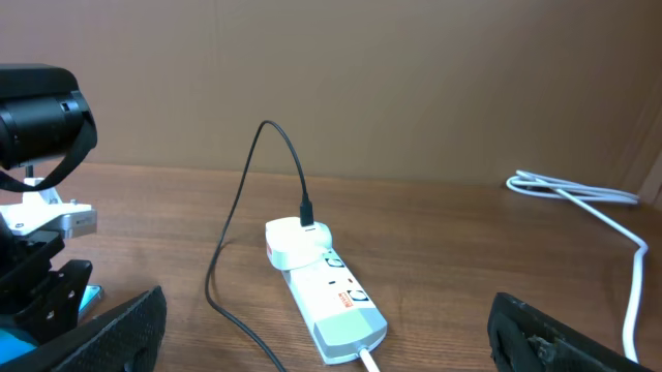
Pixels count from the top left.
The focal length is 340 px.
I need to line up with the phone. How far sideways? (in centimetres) left: 23.3 centimetres
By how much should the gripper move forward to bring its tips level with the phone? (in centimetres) ~18.1 centimetres
